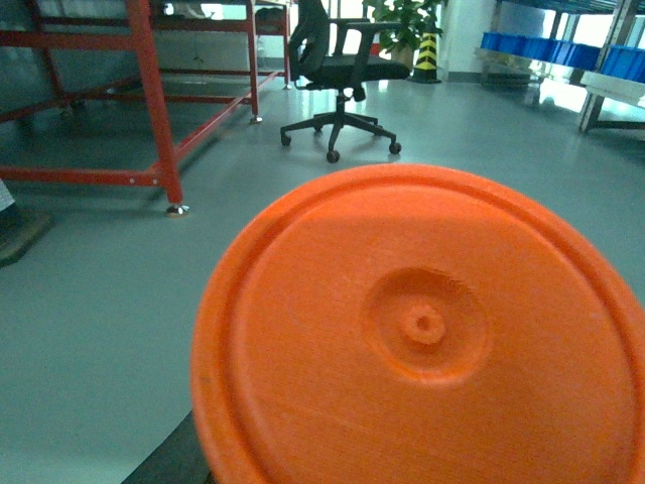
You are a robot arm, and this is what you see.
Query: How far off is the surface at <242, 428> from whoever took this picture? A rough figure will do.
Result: 3 inches.
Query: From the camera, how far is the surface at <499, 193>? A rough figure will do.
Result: 3 inches.
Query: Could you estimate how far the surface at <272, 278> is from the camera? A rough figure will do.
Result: 3 inches.
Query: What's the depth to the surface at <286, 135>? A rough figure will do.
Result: 87 inches.
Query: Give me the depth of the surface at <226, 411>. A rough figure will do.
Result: 3 inches.
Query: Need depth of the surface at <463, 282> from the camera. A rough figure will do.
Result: 3 inches.
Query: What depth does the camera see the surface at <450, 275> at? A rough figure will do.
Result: 3 inches.
